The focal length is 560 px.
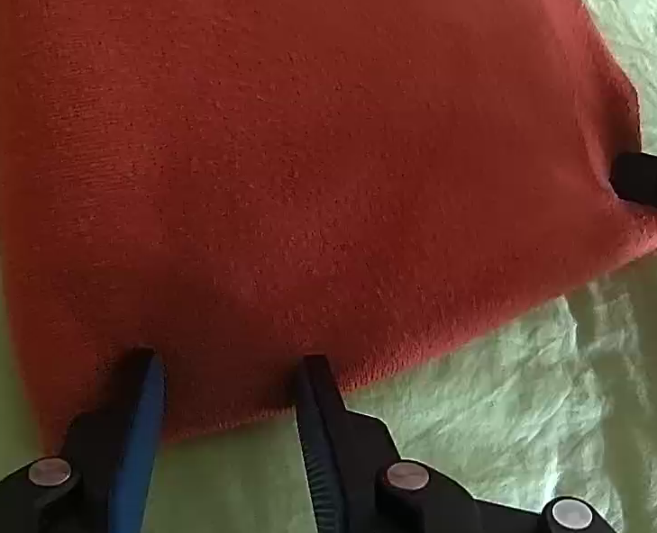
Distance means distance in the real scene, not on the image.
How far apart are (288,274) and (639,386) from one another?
174 millimetres

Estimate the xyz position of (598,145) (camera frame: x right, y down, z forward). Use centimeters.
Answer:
(10.5, -4.3, 19.3)

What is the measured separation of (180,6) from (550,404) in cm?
17.6

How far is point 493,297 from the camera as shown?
0.520 ft

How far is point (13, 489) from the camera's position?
6.7 centimetres

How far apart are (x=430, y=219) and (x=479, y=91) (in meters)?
0.05

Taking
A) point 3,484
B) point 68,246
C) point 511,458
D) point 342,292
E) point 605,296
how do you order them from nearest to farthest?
point 3,484 → point 68,246 → point 342,292 → point 511,458 → point 605,296

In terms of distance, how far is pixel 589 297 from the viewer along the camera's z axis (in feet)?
0.69

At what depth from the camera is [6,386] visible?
0.376 ft

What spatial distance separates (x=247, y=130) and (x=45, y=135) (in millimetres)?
48

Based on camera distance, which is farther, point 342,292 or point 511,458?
point 511,458

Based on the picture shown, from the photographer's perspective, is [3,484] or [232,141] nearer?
[3,484]

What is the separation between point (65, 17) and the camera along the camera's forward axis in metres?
0.11

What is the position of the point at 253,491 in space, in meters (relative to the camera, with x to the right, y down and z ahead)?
(-0.017, 0.057, 0.132)

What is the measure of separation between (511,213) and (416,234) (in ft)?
0.12

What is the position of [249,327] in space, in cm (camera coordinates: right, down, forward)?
(-1.8, 1.4, 12.6)

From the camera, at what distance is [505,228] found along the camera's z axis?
16.1 centimetres

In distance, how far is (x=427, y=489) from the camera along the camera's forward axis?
79mm

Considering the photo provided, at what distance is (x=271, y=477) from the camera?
13.5 cm

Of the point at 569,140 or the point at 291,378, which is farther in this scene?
the point at 569,140

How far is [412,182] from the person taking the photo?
0.485ft

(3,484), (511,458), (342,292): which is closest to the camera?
(3,484)

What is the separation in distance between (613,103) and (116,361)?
0.21 meters
